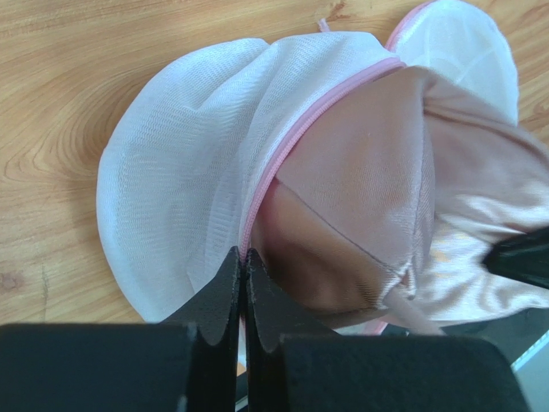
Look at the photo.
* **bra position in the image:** (390, 189)
